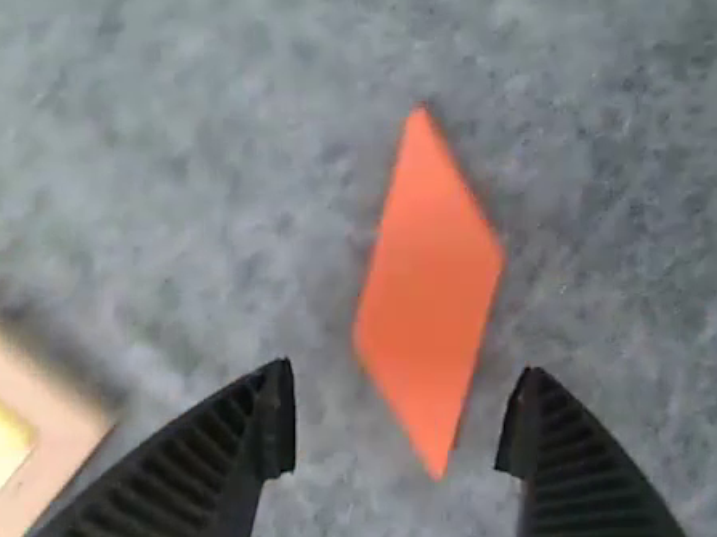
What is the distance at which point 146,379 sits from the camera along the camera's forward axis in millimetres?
154

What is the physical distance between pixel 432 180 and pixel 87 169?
7.1 centimetres

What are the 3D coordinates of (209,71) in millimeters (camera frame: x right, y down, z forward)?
(-31, -41, 149)

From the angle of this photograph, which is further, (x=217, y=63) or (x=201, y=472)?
(x=217, y=63)

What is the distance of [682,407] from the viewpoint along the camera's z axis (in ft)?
0.520

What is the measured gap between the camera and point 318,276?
153 millimetres

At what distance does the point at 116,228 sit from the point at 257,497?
0.220 feet

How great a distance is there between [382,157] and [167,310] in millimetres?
56

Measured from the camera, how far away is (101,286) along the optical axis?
0.152m

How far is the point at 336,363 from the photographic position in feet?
0.508

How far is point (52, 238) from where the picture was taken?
0.150m

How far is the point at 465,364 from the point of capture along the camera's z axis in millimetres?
149

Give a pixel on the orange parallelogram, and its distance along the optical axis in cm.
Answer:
(429, 287), 14.7 cm

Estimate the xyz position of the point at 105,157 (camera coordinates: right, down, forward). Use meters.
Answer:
(-0.053, -0.023, 0.150)

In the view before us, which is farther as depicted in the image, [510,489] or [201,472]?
[510,489]

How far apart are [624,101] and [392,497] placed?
0.098 meters

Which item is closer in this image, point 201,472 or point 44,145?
point 201,472

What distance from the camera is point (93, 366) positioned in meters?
0.153
